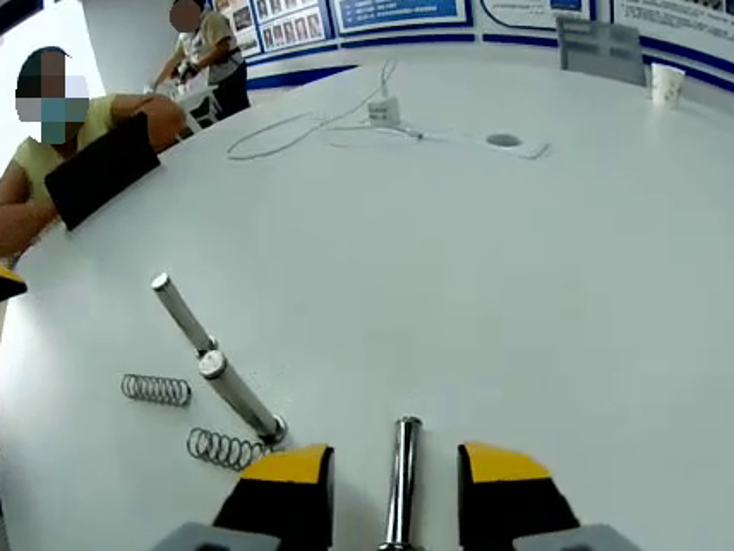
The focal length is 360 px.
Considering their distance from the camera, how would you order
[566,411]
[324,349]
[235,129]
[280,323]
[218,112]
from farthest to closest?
[218,112] → [235,129] → [280,323] → [324,349] → [566,411]

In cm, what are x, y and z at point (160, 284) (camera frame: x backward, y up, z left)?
(-16.9, -0.4, 11.0)

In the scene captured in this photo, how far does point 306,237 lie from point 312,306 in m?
0.08

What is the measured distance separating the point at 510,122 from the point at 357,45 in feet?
8.50

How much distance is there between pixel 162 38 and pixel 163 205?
4.65 meters

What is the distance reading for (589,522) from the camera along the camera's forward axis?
0.10m

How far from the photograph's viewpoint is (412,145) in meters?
0.39

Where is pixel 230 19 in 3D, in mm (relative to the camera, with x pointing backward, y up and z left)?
(-3146, 2893, 1625)

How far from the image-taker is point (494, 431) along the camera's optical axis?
138 mm

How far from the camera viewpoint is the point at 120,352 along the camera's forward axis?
22.0cm

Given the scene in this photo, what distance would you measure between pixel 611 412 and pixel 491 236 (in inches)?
5.77

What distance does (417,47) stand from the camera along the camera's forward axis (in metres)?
2.12

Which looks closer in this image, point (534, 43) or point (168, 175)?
point (168, 175)

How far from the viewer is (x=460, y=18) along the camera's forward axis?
5.774 ft

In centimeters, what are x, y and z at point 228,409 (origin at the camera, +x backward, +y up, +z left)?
(-17.2, -7.0, 7.4)

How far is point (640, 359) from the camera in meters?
0.14

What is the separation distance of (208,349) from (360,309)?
0.319 ft

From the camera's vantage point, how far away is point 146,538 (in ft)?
0.38

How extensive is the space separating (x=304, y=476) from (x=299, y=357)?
0.11 metres

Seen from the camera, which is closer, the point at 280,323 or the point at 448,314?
the point at 448,314

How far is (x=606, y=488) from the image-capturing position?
0.10 metres

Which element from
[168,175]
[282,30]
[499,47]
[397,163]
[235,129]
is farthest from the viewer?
[282,30]

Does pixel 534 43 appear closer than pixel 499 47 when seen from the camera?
Yes
